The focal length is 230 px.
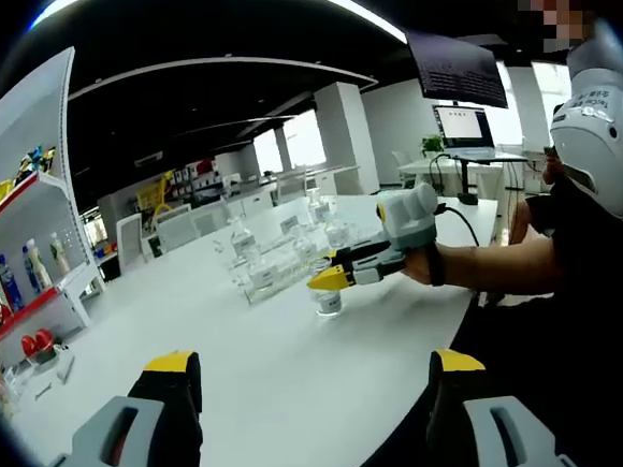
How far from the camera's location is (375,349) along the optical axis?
254 millimetres

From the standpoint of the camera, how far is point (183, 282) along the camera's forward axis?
600 mm

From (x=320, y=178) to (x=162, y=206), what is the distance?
2.258 m

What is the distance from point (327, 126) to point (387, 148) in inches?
64.89

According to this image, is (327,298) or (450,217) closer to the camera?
(327,298)

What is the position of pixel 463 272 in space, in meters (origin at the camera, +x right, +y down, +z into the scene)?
(0.228, 0.055, 0.282)

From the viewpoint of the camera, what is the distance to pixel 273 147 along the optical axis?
20.510 feet

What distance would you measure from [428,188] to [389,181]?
18.560ft

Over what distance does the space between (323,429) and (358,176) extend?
4.613m

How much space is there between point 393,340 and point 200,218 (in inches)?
48.10

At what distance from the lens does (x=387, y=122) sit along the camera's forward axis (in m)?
4.858

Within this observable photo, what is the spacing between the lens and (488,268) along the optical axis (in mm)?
271

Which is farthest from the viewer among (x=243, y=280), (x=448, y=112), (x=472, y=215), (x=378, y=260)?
(x=448, y=112)

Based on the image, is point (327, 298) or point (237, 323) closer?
point (327, 298)

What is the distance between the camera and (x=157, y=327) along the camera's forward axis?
38.6 cm

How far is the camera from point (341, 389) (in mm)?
209

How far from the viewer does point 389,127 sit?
4.867 metres

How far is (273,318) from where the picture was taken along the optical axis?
36.7 centimetres

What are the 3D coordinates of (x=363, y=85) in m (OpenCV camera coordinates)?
(1.230, -3.571, 4.509)

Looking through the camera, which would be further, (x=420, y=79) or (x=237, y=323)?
(x=420, y=79)

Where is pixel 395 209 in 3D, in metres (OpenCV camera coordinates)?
(0.100, -0.029, 0.258)

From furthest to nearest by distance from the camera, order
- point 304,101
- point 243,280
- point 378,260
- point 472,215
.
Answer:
1. point 304,101
2. point 472,215
3. point 243,280
4. point 378,260

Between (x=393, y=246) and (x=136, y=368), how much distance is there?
1.562ft
